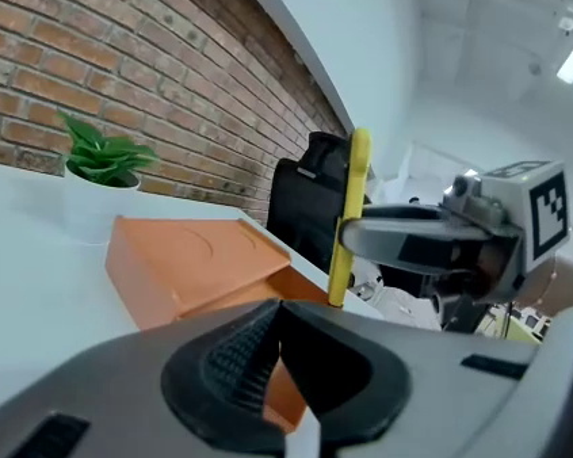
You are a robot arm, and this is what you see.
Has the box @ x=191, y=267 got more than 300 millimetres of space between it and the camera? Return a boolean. False
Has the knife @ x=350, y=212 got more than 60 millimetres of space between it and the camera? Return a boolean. True
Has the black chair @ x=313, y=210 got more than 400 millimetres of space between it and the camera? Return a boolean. True
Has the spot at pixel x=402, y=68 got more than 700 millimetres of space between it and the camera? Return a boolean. True
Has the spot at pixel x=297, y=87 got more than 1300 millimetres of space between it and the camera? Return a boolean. False
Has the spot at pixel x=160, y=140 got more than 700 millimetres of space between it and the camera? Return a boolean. False
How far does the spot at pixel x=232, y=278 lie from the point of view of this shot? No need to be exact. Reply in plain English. The camera sees the spot at pixel x=232, y=278 at a depth of 234 millimetres.
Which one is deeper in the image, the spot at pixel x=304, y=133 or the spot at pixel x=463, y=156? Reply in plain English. Checking the spot at pixel x=463, y=156 against the spot at pixel x=304, y=133, the farther from the camera turns out to be the spot at pixel x=463, y=156.
